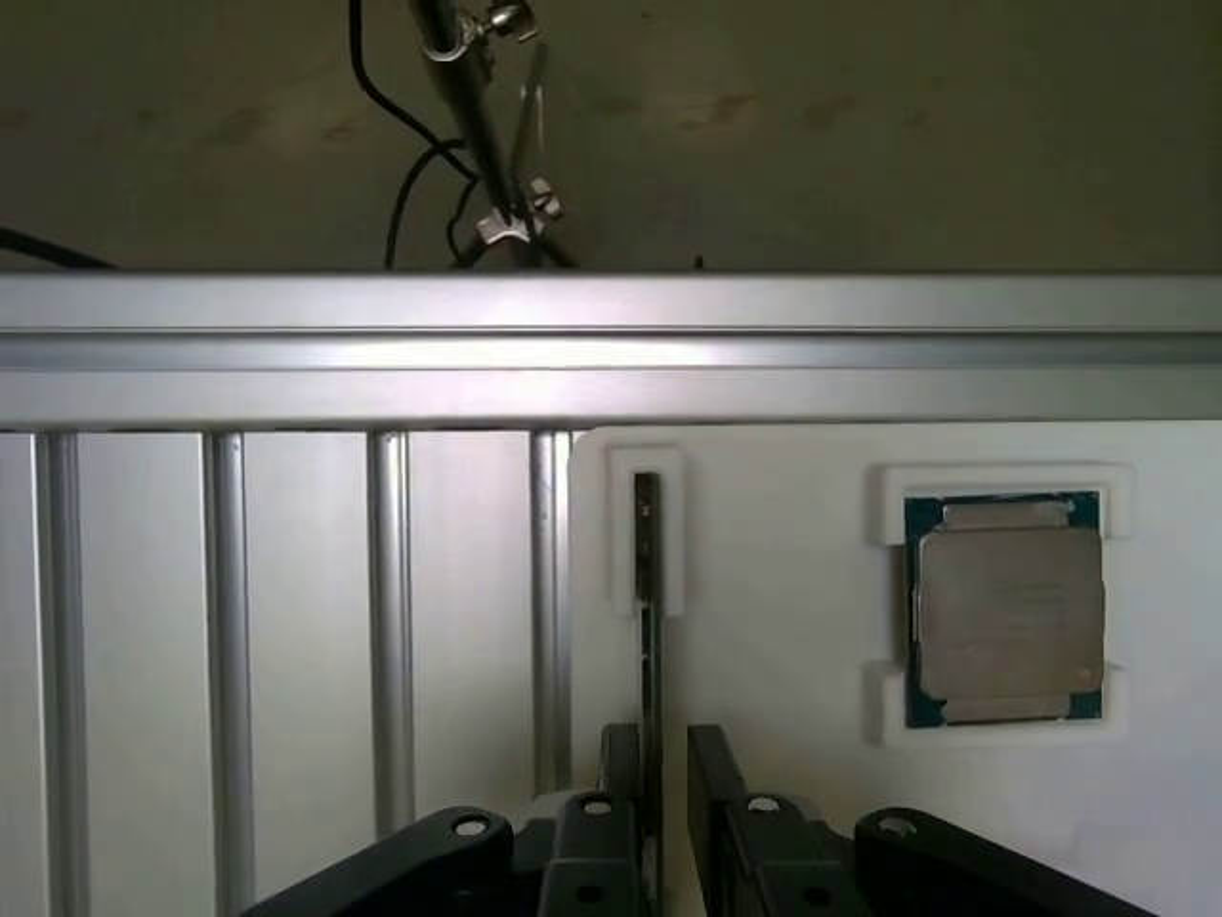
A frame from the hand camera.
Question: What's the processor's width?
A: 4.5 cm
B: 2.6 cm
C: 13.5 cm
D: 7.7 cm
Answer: A: 4.5 cm

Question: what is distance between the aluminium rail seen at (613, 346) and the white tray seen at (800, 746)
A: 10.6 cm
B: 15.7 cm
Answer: A: 10.6 cm

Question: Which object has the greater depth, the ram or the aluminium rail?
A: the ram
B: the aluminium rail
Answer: B: the aluminium rail

